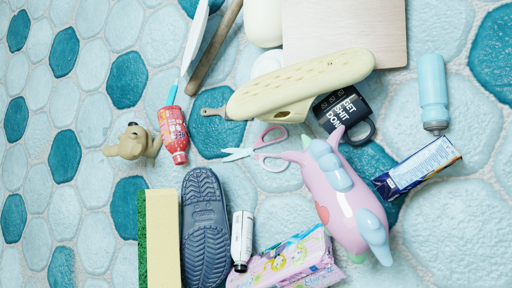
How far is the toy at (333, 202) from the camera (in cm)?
57.7
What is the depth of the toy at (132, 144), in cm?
88.1
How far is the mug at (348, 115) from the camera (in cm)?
64.3
